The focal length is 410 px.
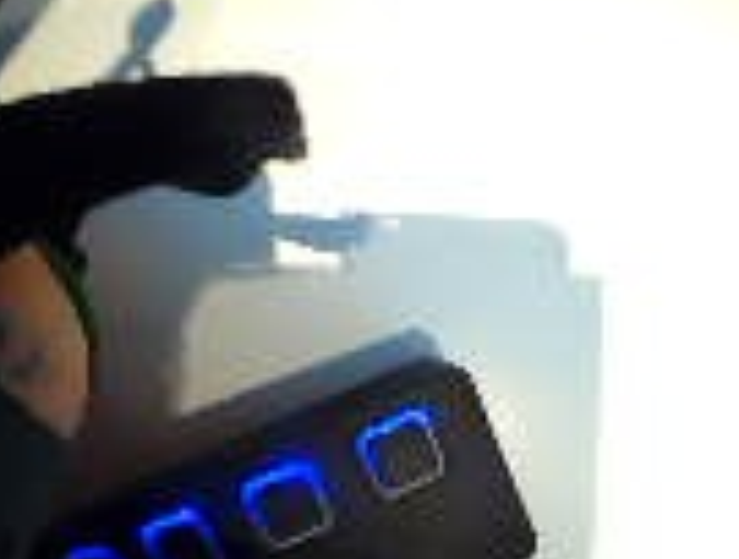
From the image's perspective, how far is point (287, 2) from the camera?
0.337 feet

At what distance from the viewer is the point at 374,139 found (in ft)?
0.319

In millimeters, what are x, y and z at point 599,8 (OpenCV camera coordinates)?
(59, -81, 95)

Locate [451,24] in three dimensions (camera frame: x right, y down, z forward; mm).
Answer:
(17, -67, 98)

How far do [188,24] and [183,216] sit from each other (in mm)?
55

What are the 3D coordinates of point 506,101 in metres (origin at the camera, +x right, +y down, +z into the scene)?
(0.031, -0.045, 0.095)

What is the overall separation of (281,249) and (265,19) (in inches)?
2.45

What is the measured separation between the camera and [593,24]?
0.095 meters

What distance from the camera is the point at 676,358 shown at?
85mm

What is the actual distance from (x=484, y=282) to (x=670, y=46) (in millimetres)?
93

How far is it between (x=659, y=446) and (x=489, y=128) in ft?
0.307

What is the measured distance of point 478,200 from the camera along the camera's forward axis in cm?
9.4

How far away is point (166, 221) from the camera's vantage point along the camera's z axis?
0.330 ft

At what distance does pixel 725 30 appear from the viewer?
91 millimetres

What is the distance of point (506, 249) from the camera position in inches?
3.67

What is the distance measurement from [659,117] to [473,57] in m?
0.053

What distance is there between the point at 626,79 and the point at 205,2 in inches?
4.65

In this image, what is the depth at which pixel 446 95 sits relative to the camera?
3.80 inches
